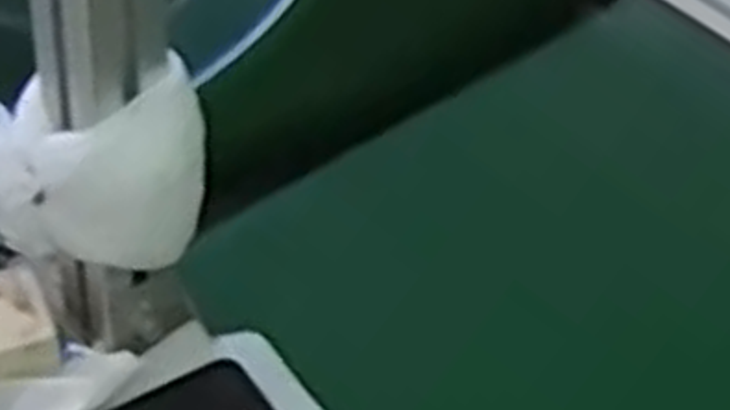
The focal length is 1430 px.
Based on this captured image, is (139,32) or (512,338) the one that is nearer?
(139,32)

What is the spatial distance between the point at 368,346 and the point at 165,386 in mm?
173

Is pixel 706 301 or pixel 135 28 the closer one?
pixel 135 28

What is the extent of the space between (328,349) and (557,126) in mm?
175

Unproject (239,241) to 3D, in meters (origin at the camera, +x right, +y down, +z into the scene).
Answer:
(-0.067, 0.019, 0.765)

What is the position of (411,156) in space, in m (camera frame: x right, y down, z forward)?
(0.025, -0.027, 0.789)

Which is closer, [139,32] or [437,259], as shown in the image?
[139,32]

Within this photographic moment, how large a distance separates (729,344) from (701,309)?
2.3 cm

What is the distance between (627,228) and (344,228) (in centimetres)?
15.5

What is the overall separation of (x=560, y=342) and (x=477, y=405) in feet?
0.188

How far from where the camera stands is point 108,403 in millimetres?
636

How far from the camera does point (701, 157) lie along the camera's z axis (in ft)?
2.651

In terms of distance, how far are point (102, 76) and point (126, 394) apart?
0.530ft

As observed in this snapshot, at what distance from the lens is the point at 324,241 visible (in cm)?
78.0

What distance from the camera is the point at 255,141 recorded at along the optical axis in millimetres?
845

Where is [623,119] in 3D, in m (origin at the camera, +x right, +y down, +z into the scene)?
(0.140, -0.047, 0.807)

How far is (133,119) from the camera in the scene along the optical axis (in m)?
0.574

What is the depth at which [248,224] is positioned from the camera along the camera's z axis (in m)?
0.767

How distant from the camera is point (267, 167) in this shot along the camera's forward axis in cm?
83.3

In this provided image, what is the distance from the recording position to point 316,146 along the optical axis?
858 millimetres

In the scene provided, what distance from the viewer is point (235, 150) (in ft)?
2.755
